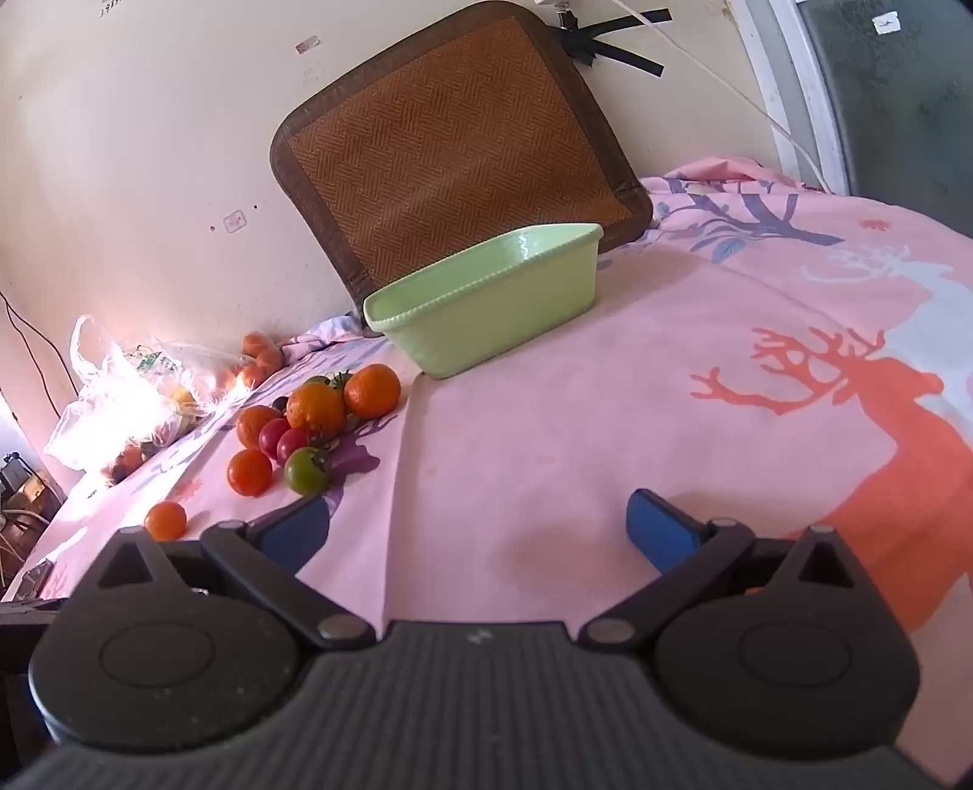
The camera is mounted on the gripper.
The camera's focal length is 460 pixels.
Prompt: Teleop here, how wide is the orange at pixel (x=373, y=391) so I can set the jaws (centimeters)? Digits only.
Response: 3.6

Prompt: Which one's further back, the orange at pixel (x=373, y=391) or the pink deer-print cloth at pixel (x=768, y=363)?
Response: orange

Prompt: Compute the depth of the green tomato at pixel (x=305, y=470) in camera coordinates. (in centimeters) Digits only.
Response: 22.6

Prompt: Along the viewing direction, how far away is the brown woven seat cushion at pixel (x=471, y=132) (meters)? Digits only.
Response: 0.460

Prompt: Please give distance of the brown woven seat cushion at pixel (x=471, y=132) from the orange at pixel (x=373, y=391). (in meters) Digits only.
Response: 0.352

